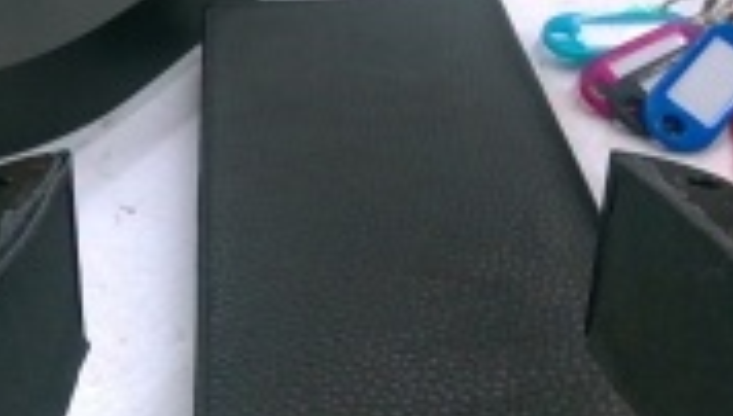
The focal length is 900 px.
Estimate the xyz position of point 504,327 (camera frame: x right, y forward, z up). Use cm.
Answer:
(2.8, 19.3, -2.5)

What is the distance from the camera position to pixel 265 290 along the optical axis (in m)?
0.197

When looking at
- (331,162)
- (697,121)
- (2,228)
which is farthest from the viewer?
(697,121)

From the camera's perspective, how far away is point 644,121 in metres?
0.262

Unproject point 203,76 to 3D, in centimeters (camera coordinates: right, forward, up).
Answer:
(-4.8, 25.7, 3.8)

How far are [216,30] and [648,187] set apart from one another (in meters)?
0.195

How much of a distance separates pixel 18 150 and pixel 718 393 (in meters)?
0.220

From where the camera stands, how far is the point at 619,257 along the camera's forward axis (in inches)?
4.42

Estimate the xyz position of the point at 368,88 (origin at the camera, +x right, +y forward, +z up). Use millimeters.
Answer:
(0, 252, 33)

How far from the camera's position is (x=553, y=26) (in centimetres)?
29.4

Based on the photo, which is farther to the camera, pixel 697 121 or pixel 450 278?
pixel 697 121

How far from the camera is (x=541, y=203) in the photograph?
0.219 metres

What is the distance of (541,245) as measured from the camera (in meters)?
0.210

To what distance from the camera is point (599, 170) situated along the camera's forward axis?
0.836 feet

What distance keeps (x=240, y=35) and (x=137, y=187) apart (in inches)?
2.31

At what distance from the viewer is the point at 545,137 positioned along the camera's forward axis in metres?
0.237

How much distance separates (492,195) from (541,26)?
10.7cm

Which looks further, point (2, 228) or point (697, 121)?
point (697, 121)

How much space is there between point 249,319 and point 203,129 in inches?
2.68

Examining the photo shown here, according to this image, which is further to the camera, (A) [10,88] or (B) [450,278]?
(A) [10,88]

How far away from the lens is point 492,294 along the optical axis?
0.199 metres

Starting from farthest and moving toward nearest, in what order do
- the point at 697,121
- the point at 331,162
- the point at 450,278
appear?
the point at 697,121
the point at 331,162
the point at 450,278

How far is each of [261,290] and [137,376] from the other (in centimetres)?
3.6
